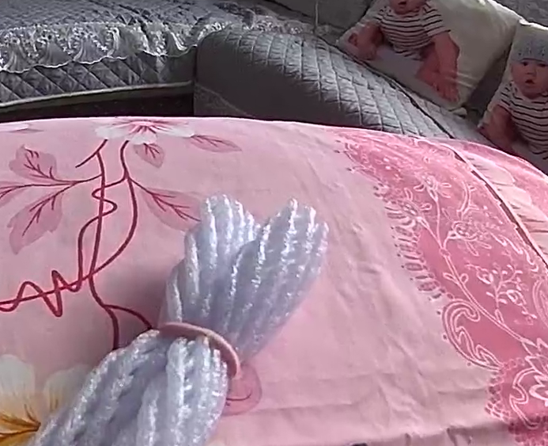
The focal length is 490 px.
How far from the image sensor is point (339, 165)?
1.047 ft

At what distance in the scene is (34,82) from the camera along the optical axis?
960 mm

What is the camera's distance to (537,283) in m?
0.29

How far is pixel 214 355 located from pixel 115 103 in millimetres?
1078

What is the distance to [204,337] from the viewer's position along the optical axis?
0.15 metres

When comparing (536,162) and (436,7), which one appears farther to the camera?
(436,7)

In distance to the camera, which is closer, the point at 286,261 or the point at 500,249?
the point at 286,261

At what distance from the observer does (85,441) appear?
109 millimetres

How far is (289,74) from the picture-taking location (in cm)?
97.6

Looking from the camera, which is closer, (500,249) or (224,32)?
(500,249)

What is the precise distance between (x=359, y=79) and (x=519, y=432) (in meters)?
0.95

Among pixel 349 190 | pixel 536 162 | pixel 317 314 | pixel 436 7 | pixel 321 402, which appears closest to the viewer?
pixel 321 402

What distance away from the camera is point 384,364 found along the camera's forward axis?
0.20 meters

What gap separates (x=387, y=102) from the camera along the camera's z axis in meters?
0.95

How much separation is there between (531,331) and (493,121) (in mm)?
938

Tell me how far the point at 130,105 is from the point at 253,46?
0.33m

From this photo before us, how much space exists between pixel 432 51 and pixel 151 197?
3.568 ft

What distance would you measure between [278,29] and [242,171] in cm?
113.0

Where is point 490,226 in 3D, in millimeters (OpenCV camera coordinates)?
(155, -4, 323)

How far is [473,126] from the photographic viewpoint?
3.554ft

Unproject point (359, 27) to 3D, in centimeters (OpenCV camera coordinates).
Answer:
(25.9, -53.8, 126.0)

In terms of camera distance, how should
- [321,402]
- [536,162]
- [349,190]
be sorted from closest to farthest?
[321,402] → [349,190] → [536,162]

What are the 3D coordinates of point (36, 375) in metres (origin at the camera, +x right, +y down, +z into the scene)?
(-0.083, 0.053, 0.151)
